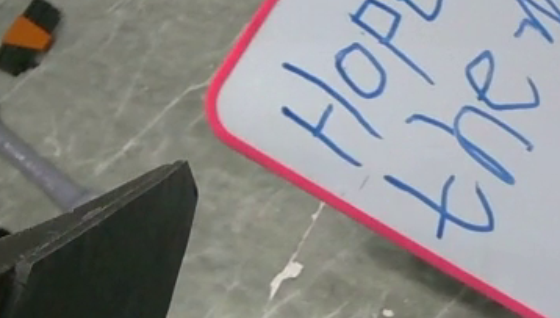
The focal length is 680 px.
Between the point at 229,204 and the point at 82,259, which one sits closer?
the point at 82,259

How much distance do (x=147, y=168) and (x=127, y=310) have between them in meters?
0.483

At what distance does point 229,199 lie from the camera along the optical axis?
0.563m

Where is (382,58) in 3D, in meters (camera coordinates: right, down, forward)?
(0.061, -0.059, 0.394)

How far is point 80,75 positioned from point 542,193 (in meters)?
0.439

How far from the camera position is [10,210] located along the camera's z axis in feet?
2.088

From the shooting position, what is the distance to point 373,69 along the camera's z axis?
0.393 metres

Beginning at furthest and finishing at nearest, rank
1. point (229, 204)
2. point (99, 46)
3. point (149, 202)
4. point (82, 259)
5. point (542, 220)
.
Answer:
point (99, 46)
point (229, 204)
point (542, 220)
point (149, 202)
point (82, 259)

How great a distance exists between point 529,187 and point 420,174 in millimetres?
71

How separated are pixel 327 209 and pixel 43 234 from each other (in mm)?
426

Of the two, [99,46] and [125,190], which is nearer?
[125,190]

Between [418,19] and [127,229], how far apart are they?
0.312 metres

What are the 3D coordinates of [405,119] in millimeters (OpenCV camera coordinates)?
(74, -23, 392)

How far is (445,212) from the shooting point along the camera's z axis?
0.389m

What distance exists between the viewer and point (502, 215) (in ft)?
1.291

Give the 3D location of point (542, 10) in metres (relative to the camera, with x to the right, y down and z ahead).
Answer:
(0.169, -0.096, 0.412)

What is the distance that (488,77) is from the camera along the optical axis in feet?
1.318

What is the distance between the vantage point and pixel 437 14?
40.1cm

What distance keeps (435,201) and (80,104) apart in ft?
1.240

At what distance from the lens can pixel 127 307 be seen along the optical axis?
0.409ft

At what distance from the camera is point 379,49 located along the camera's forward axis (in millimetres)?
394

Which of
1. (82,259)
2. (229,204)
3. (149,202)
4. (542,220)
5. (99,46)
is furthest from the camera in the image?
(99,46)
